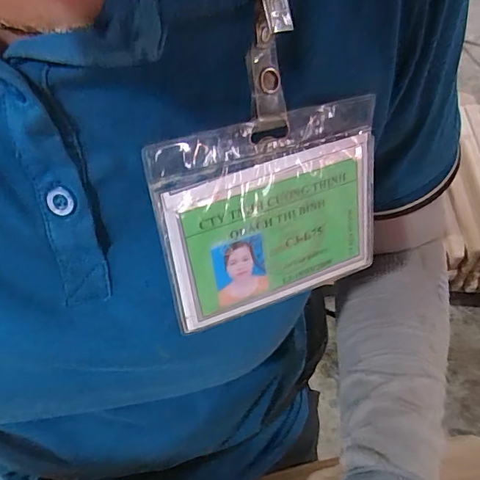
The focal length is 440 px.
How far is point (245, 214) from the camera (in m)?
0.182
